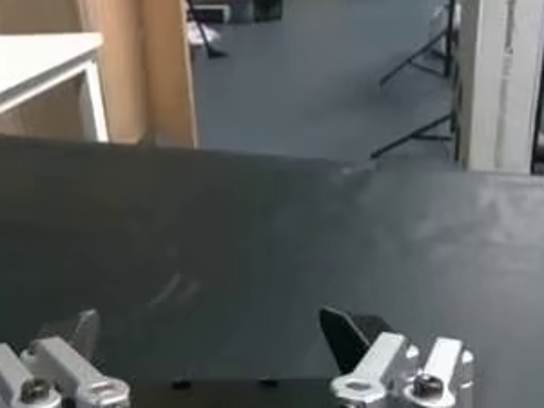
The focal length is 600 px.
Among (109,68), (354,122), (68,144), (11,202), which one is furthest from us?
(354,122)

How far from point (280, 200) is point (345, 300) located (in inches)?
5.81

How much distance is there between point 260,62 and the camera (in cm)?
393.2

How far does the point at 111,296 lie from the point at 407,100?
2872 mm

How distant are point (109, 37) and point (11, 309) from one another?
6.376ft

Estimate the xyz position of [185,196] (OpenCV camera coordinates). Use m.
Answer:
(-0.081, -0.007, 0.553)

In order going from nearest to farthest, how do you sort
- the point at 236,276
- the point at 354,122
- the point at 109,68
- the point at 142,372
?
the point at 142,372 < the point at 236,276 < the point at 109,68 < the point at 354,122

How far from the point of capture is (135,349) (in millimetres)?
375

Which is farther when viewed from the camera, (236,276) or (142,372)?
(236,276)

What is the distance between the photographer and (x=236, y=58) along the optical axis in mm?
4068

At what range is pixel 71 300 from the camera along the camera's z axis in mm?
421

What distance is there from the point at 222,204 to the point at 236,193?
0.082 ft

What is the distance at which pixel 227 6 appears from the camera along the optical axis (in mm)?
5147

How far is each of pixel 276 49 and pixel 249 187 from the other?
3.763 m

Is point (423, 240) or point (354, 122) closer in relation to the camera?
point (423, 240)

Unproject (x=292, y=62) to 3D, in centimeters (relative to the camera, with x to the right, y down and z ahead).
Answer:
(12.2, -91.0, 387.5)

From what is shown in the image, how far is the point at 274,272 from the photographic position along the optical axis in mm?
443

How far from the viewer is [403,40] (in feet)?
13.588

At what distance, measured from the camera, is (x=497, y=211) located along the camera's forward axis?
505 millimetres

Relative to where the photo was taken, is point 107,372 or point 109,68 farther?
point 109,68

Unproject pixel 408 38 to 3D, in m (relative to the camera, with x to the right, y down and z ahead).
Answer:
(0.908, -1.119, 4.175)

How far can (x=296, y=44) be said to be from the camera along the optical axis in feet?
14.038

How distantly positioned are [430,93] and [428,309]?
296.5cm
